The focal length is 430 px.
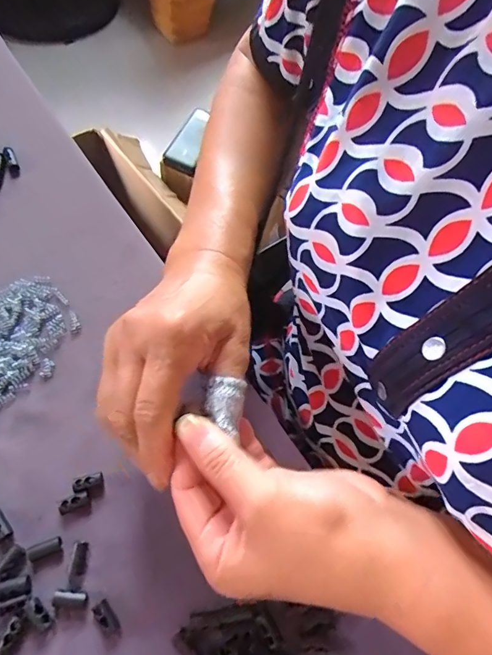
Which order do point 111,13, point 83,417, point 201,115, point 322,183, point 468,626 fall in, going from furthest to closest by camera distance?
1. point 111,13
2. point 201,115
3. point 83,417
4. point 322,183
5. point 468,626

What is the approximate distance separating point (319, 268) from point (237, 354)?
0.066 m

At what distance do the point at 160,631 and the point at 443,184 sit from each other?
27.7cm

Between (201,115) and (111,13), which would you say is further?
(111,13)

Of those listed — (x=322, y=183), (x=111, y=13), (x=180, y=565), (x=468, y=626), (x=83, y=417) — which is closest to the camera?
(x=468, y=626)

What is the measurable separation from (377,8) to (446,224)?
0.354 feet

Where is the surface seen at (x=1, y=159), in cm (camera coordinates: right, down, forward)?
(-21.8, -15.0, 38.9)

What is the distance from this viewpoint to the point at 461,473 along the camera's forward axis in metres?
0.175

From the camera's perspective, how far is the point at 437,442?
0.606 ft

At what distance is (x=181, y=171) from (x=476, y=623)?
0.852m

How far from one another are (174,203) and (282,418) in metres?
0.595

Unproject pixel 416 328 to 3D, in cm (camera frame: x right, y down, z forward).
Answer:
(7.8, 0.0, 19.5)

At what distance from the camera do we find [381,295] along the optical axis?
0.210m

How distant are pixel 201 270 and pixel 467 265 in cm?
14.6

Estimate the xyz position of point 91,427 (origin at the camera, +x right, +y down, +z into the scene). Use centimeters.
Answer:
(-10.6, 6.9, 29.6)

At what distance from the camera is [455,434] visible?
0.176 metres

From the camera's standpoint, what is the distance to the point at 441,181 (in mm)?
182

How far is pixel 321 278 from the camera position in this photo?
24.0cm

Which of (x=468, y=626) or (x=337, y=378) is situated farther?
(x=337, y=378)

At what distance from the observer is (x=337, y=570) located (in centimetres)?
17.2

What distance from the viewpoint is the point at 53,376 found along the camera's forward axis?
0.311 meters

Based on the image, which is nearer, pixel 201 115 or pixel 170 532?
pixel 170 532

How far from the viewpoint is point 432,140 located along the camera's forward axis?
0.602ft
